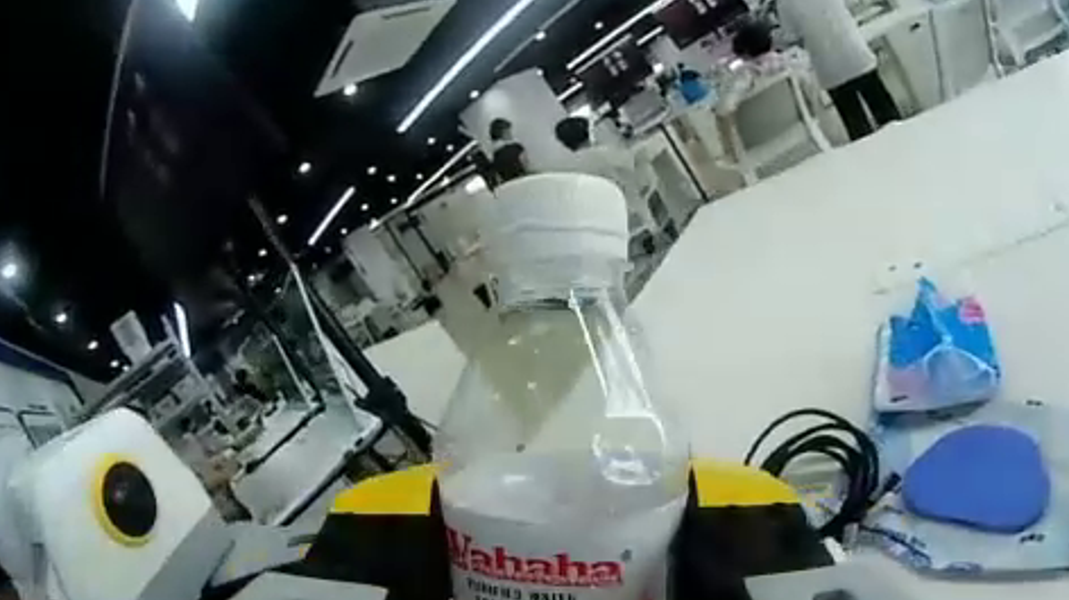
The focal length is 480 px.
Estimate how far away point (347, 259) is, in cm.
594.5
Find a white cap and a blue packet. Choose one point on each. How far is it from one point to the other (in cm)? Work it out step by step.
White cap: at (556, 225), depth ≈ 9.7 cm
Blue packet: at (938, 363), depth ≈ 24.9 cm
Gap in the image plane ≈ 27.2 cm
Depth gap = 24.9 − 9.7 = 15.2 cm
Distance = √(gap in the image plane² + depth gap²) = √(27.2² + 15.2²) = 31.2 cm
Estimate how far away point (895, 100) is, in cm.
244.8
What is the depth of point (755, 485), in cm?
8.8
